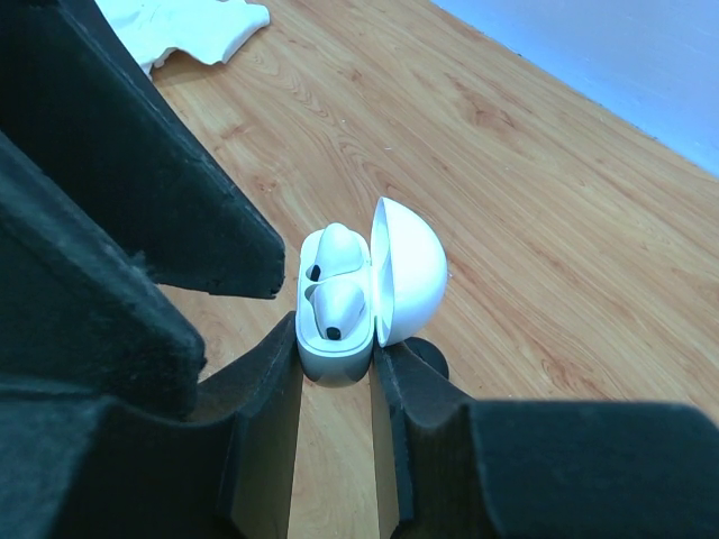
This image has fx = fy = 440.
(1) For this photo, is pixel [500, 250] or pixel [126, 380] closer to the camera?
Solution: Pixel [126, 380].
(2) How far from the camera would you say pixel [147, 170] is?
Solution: 9.2 cm.
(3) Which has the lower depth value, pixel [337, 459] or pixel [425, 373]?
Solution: Pixel [425, 373].
